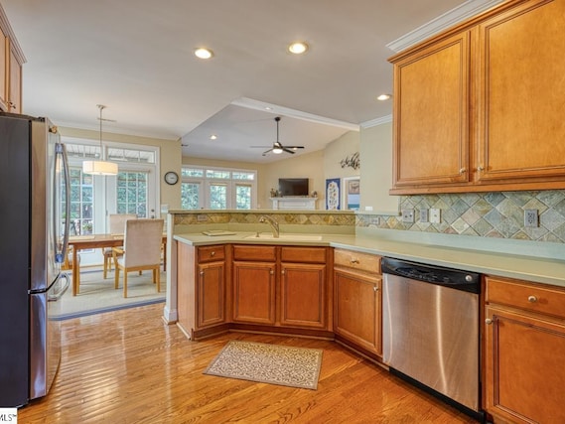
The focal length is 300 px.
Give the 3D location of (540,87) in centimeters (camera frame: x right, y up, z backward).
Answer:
(136, 65, -154)

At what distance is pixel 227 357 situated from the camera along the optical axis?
2233 millimetres

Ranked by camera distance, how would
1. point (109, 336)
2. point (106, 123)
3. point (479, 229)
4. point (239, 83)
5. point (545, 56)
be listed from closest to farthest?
point (545, 56)
point (479, 229)
point (109, 336)
point (239, 83)
point (106, 123)

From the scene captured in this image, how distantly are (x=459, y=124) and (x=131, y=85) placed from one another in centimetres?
337

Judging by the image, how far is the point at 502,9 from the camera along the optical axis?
5.52ft

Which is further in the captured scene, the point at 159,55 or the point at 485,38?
the point at 159,55

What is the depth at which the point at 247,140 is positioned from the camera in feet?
25.3

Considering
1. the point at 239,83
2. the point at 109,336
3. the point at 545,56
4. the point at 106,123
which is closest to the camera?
the point at 545,56

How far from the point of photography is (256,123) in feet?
20.7

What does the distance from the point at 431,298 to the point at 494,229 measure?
72cm

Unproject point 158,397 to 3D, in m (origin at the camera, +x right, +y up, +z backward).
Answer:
(-0.74, -1.11, -1.78)

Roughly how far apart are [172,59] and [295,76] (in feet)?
3.97

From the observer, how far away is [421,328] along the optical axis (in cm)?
177

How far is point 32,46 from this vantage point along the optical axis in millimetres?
2549

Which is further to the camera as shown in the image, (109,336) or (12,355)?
(109,336)

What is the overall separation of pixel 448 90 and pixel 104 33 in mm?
2583

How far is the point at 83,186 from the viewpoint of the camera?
5.37 m

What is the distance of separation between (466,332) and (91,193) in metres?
5.99

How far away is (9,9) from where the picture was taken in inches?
80.8

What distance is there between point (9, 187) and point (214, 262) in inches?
55.5

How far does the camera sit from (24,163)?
1.64 meters

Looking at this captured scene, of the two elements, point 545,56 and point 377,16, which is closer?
point 545,56

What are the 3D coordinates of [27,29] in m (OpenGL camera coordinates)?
(-1.96, 1.40, -2.30)
